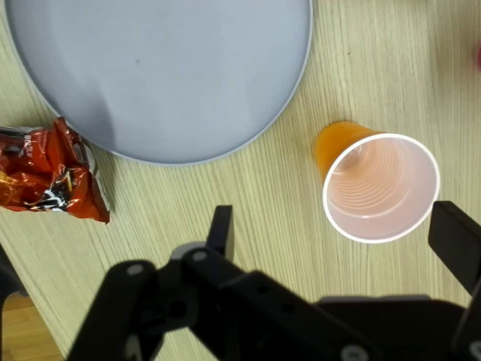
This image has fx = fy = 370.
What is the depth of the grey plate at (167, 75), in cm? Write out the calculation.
True size ≈ 24.7 cm
Opposite edges: (34, 82), (298, 82)
Size in the image = 298 - 34 = 264 px
Distance from the camera = focal length × true size / size in the image = 370 × 24.7 / 264 = 34.6 cm
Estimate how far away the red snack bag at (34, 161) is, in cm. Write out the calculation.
True size ≈ 7.4 cm
Opposite edges: (28, 210), (39, 128)
Size in the image = √((39 - 28)² + (210 - 128)²) = 83 px
Distance from the camera = focal length × true size / size in the image = 370 × 7.4 / 83 = 33.0 cm
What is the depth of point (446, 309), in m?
0.093
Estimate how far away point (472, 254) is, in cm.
12.9
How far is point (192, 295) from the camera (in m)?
0.114
